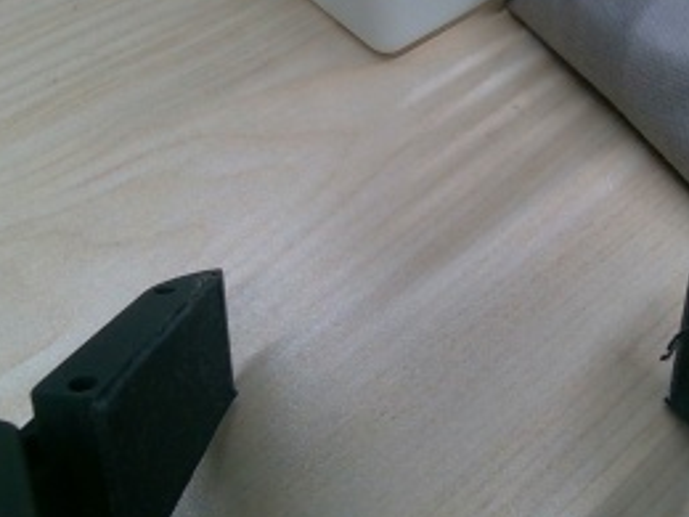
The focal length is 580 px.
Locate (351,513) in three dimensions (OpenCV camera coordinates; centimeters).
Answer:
(0.1, 4.2, 9.3)

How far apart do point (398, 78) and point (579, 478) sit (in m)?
0.099

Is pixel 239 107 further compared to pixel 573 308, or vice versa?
pixel 239 107

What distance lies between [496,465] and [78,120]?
0.121 metres

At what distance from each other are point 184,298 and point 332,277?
3.9 centimetres

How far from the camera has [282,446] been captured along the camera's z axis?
0.099 m

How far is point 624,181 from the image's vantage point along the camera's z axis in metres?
0.121

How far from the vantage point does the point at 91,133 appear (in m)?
0.141

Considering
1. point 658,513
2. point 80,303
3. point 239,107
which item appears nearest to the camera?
point 658,513

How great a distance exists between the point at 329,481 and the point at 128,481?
0.039 metres

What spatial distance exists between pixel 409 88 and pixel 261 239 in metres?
0.053

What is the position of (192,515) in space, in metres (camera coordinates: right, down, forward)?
(-0.025, 0.042, 0.095)

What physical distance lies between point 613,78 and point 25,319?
0.132 m

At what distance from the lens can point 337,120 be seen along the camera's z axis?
136mm

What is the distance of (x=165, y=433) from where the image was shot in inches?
2.88

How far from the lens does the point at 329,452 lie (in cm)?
9.8

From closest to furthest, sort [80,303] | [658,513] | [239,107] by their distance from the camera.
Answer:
[658,513] < [80,303] < [239,107]

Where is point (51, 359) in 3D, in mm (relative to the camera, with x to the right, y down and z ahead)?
(-54, 19, 112)

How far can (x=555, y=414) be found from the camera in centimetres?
9.7

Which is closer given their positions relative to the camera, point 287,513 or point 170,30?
point 287,513

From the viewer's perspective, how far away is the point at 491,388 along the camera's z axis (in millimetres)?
101

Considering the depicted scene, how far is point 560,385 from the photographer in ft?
0.327

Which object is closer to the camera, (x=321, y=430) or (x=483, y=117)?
(x=321, y=430)
